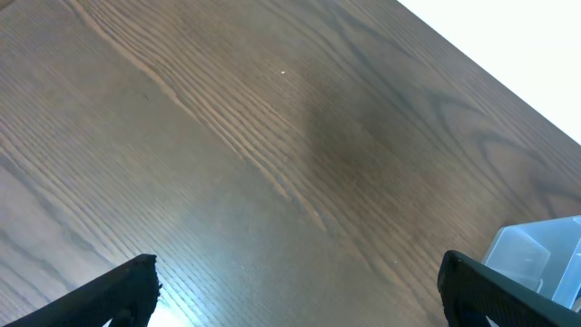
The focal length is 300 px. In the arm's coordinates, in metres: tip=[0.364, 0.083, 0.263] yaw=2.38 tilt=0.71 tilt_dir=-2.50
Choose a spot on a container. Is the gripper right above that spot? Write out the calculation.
Container: pixel (533, 254)
Where the gripper would land: (260, 244)
Offset right in the picture ≈ 0.365 m
Offset up in the picture ≈ -0.013 m
Picture right, in the arm's axes = (cos(yaw), sin(yaw)) = (cos(2.38), sin(2.38)) = (-0.724, 0.690)
Picture up, in the arm's axes = (-sin(yaw), cos(yaw)) = (-0.690, -0.724)
Move = offset right × picture right + offset up × picture up = 0.365 × (-0.724, 0.690) + (-0.013) × (-0.690, -0.724) = (-0.255, 0.261) m
New position = tip + move = (0.364, 0.083) + (-0.255, 0.261) = (0.109, 0.344) m
Length of the move = √((-0.255)² + 0.261²) = 0.365 m
Lined up (within 0.02 m)? 0.365 ≥ 0.02, so no
